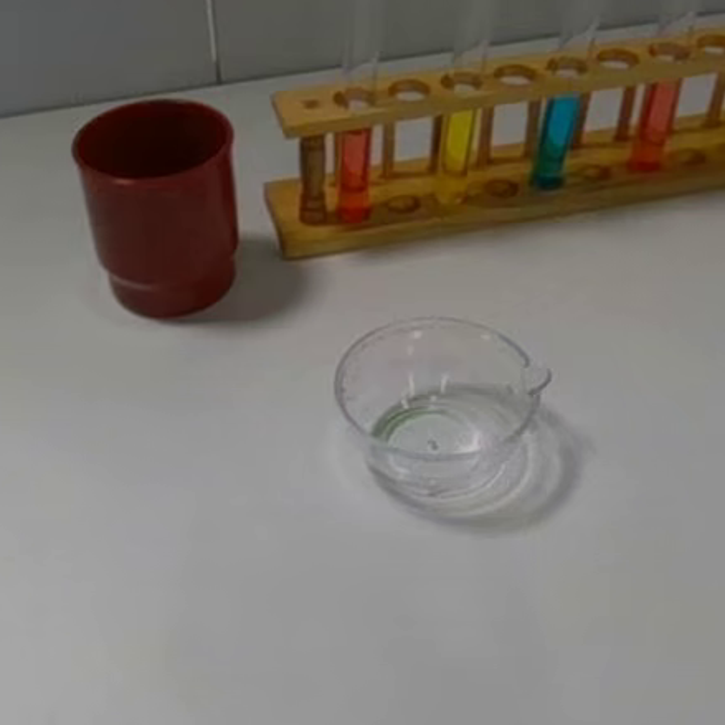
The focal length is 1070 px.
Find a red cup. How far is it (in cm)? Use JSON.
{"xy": [154, 144], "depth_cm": 56.6}
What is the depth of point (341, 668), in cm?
40.6
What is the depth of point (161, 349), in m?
0.544
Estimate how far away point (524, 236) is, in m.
0.591
